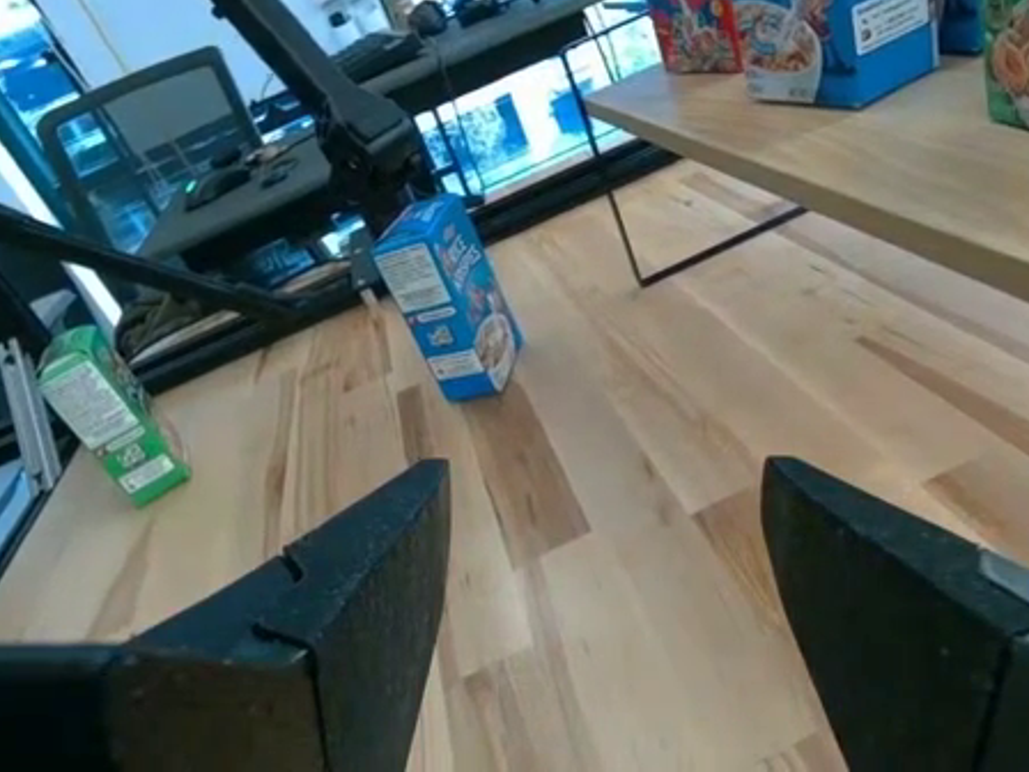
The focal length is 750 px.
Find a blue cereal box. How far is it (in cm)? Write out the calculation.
Position in the image: (430, 258)
Endpoints: (406, 209), (498, 392)
Apparent size = √((498 - 406)² + (392 - 209)²) = 205 px
Real size ≈ 13.4 cm
Depth = focal length × real size / apparent size = 750 × 13.4 / 205 = 49.0 cm
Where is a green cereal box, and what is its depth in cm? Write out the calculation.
Position in the image: (95, 391)
Endpoints: (53, 340), (169, 488)
Apparent size = √((169 - 53)² + (488 - 340)²) = 188 px
Real size ≈ 13.4 cm
Depth = focal length × real size / apparent size = 750 × 13.4 / 188 = 53.5 cm
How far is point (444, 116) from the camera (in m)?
1.193
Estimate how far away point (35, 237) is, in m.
0.667
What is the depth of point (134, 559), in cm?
49.8
